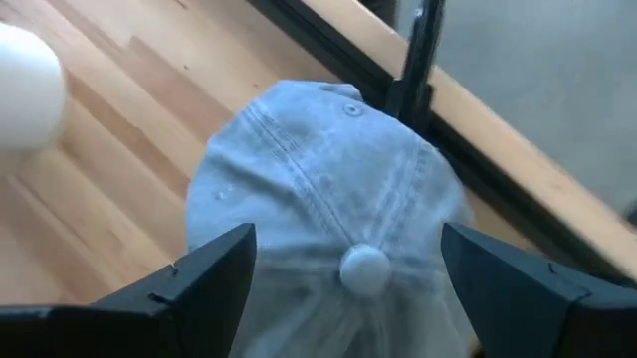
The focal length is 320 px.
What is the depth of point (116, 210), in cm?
25.2
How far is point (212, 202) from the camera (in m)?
0.142
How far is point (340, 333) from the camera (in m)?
0.114
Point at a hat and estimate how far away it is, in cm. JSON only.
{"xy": [317, 170], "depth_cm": 12.4}
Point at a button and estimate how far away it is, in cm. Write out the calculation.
Location: (365, 265)
Edge pixels: (353, 294), (376, 247)
Apparent size = √((376 - 353)² + (294 - 247)²) = 52 px
True size ≈ 1.8 cm
Distance = focal length · true size / apparent size = 320 · 1.8 / 52 = 11.1 cm
